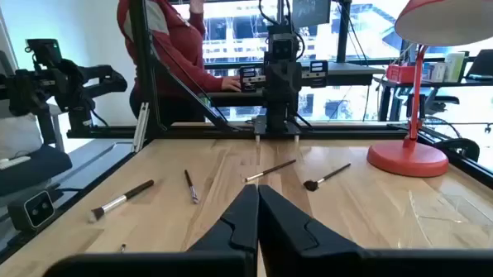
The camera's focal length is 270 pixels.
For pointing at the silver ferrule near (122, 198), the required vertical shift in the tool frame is down.
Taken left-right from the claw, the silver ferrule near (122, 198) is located 8.1 in to the left.
